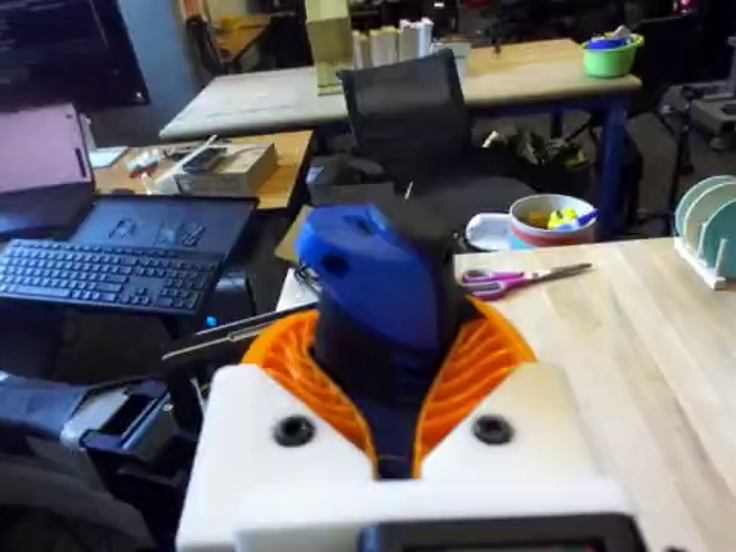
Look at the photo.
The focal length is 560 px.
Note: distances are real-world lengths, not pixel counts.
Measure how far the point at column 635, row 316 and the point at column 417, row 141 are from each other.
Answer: Approx. 1417 millimeters
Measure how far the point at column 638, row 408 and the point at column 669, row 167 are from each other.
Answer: Approx. 2816 millimeters
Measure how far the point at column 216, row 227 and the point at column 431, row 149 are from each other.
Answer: Approx. 1216 millimeters
